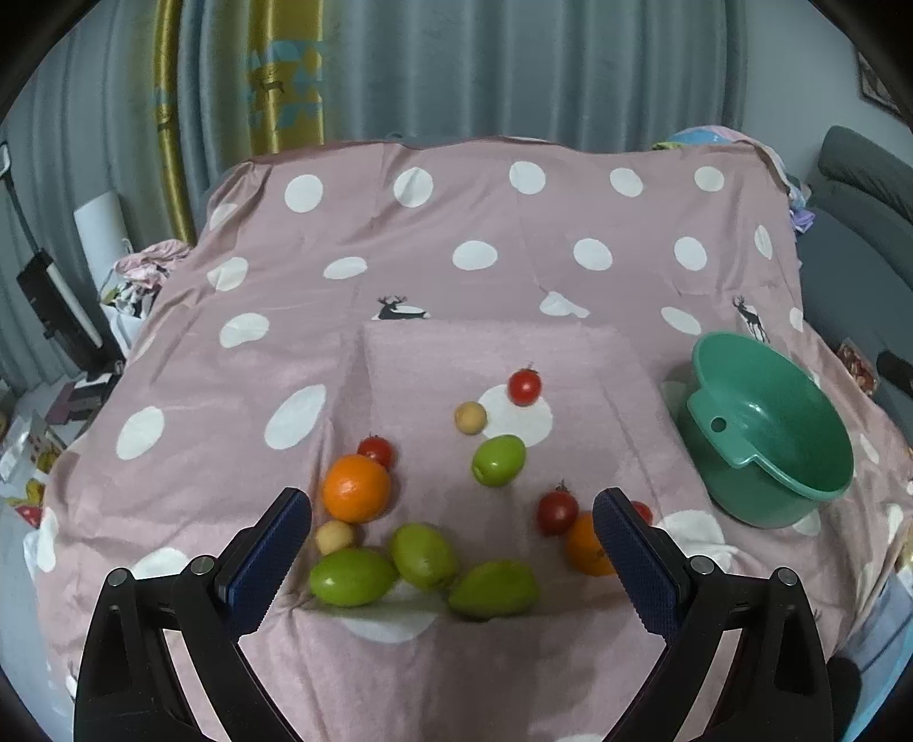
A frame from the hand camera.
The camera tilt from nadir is 48 deg.
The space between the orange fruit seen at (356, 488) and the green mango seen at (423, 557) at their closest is 0.022m.
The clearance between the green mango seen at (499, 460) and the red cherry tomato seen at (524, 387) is 0.060m.
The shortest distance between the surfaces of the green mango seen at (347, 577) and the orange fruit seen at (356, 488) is 0.027m.
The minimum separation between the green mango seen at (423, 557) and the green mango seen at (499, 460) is 0.057m.
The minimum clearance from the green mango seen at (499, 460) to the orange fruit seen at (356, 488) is 0.059m.
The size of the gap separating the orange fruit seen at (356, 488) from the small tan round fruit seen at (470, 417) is 0.078m.
